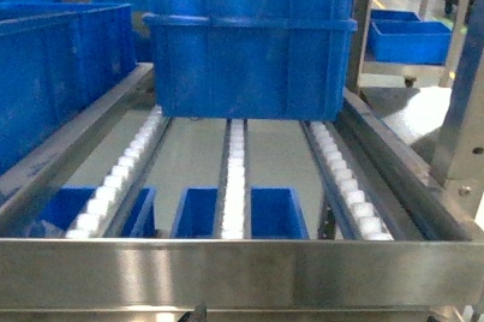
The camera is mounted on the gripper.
Input: Estimate how far from the lens the large blue bin at pixel (222, 67) is. No need to be exact. Spell it out.
Output: Eighty-two centimetres.
Input: wondering how long the large blue bin at pixel (222, 67) is
No need to be exact. Spell it out.
Output: Thirty-two centimetres.
Input: Determine the physical width of the large blue bin at pixel (222, 67). No need to be exact. Spell it out.
Output: Sixteen centimetres.
